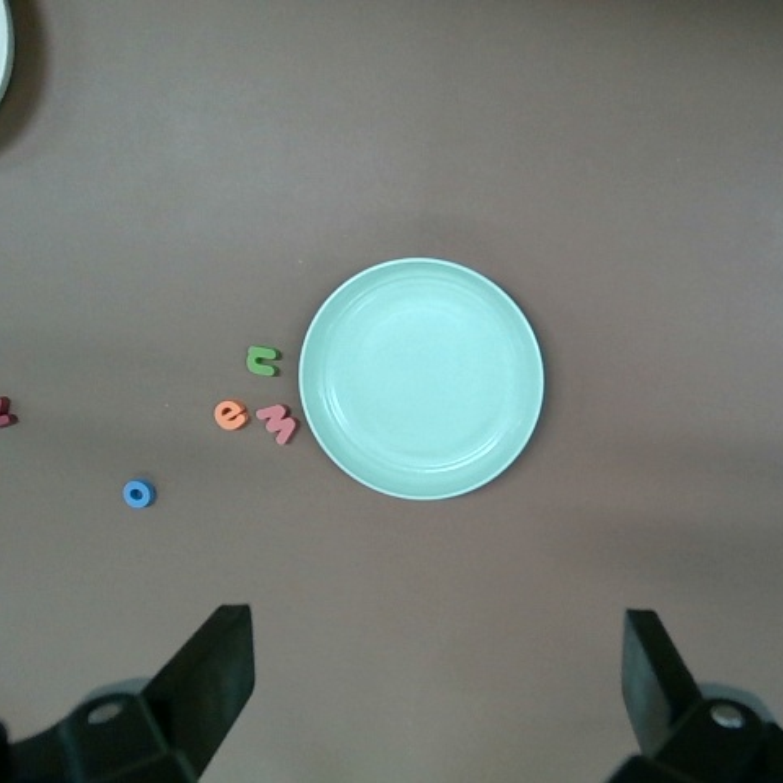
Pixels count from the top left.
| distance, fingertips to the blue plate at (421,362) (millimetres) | 376 |
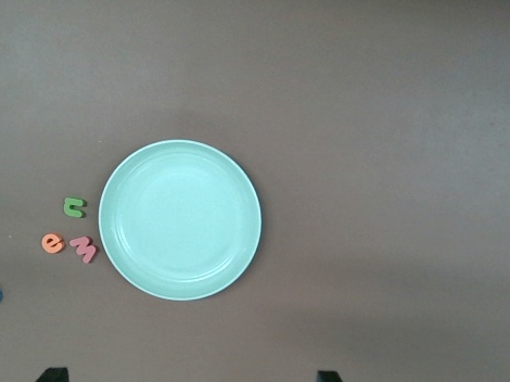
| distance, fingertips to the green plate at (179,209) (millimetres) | 376 |
